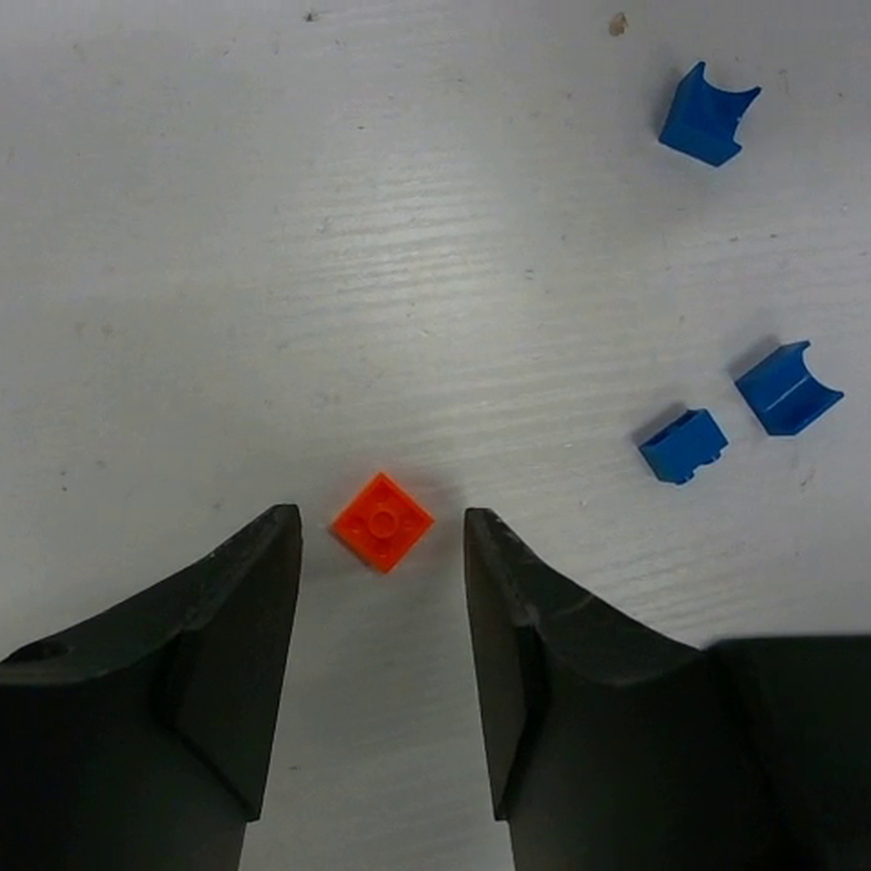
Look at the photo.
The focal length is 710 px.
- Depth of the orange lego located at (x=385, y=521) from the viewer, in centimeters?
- 15.5 centimeters
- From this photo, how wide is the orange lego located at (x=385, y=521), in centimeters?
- 1.6 centimeters
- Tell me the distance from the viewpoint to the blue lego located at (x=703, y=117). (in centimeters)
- 15.8 centimeters
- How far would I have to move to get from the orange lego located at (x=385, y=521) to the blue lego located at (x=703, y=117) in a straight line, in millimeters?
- 115 millimeters
